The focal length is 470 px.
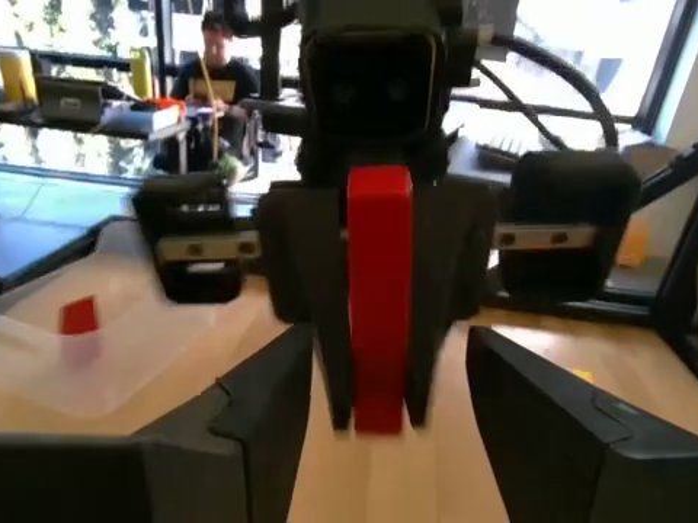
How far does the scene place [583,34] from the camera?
9.472 ft

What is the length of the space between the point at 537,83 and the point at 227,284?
3.280 meters

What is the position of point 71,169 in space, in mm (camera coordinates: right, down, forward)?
(-1967, -654, 3289)

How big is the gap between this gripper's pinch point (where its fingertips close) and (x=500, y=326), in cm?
46.9

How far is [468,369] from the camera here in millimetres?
102

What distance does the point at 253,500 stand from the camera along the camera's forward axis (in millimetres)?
62

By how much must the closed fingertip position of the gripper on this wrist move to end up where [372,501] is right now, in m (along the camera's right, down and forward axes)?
(0.007, 0.144, 0.207)

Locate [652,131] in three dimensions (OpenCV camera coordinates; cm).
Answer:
(192.5, -82.7, 298.1)

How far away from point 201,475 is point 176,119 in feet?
7.130

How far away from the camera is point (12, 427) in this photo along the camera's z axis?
0.335 meters

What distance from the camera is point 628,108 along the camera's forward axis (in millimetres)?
3028

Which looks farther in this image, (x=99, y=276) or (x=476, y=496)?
(x=99, y=276)

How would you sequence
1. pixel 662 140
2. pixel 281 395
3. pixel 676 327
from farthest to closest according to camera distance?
pixel 662 140 > pixel 676 327 > pixel 281 395

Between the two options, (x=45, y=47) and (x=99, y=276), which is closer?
(x=99, y=276)

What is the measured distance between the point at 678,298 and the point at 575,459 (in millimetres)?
603

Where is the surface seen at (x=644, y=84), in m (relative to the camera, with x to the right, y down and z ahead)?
(1.871, -1.117, 2.967)

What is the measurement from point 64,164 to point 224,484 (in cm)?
386.2

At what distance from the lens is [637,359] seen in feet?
1.669

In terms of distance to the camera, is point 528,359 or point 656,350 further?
point 656,350

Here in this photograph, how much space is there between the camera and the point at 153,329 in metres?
0.404

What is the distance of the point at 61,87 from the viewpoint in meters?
1.778

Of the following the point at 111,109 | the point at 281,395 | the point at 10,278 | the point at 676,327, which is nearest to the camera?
the point at 281,395

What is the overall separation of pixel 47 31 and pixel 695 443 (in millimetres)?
3821

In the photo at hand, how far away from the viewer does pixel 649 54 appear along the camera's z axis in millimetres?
2898

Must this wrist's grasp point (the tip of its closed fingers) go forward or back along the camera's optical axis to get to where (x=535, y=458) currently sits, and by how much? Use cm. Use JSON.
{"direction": "back", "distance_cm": 3.6}

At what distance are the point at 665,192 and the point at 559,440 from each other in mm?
535

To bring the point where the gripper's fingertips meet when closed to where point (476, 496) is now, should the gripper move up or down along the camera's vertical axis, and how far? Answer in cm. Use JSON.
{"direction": "down", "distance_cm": 14.6}
